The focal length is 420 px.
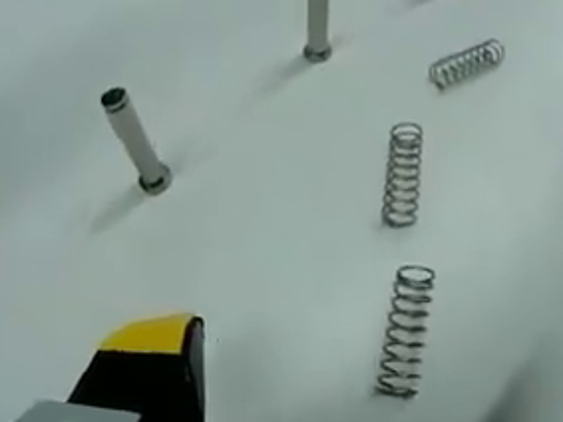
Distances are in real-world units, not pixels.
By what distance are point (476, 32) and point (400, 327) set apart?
0.665 ft

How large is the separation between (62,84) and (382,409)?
0.845 ft

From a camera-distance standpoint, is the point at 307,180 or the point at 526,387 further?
the point at 307,180

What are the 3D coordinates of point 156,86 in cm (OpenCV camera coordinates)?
(-7.7, -6.9, 23.5)

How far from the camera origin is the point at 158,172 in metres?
0.192

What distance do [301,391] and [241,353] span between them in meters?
0.027

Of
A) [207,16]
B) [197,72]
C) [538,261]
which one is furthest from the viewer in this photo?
[207,16]

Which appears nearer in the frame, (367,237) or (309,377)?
(309,377)

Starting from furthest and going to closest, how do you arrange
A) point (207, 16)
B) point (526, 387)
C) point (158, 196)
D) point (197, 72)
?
point (207, 16) → point (197, 72) → point (158, 196) → point (526, 387)

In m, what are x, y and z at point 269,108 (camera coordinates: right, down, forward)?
(-0.007, -0.053, 0.218)

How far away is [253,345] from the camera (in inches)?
6.29

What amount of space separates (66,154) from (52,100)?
0.171 feet

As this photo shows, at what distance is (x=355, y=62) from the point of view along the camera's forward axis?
231mm

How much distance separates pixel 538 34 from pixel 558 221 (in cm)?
15.5

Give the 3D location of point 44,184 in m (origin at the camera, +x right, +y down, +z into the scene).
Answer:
(-0.133, -0.008, 0.207)

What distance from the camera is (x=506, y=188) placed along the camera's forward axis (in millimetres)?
180

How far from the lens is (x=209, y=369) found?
0.157m

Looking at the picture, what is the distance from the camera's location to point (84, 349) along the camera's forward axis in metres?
0.163

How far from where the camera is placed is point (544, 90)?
0.685 ft

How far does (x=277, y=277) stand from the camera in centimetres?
17.3

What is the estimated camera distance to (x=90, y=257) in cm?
18.4

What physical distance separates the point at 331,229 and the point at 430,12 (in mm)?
178
